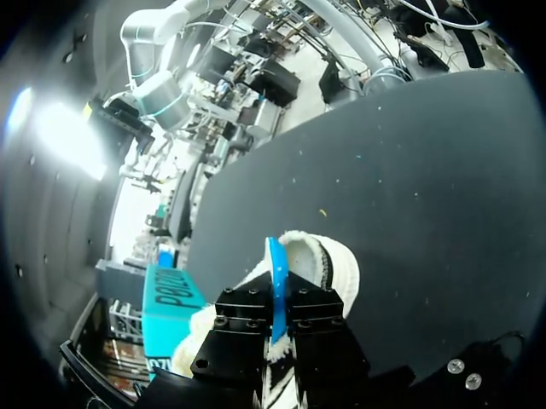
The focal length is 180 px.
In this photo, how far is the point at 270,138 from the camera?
5.983ft

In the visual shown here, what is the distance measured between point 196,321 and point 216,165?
121.53 inches

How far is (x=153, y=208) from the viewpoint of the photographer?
13.101ft

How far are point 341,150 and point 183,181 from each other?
6.309 feet

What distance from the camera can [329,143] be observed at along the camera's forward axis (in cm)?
20.7

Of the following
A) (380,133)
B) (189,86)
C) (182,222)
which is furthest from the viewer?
(189,86)

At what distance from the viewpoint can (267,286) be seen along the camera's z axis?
0.09m

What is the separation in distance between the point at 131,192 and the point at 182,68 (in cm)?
386.4

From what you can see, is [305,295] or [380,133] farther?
[380,133]

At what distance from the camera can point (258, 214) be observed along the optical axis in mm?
290

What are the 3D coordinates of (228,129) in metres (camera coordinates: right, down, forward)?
(-0.671, -1.084, 2.191)

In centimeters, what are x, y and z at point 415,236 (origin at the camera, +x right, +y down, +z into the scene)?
(10.3, 2.0, 10.6)

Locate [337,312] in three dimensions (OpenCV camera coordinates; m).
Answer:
(0.028, 0.049, 0.072)

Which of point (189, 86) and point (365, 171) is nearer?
point (365, 171)

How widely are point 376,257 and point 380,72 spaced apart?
36.03 inches

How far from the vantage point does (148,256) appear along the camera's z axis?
4.09m

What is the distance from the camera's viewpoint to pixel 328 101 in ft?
2.84

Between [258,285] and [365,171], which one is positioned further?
[365,171]

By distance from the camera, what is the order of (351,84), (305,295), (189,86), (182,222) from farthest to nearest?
(189,86)
(182,222)
(351,84)
(305,295)

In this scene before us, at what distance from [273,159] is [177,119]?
0.979ft

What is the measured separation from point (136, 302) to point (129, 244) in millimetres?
3767

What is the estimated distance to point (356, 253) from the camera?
0.471 feet

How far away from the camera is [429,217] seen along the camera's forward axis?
100mm
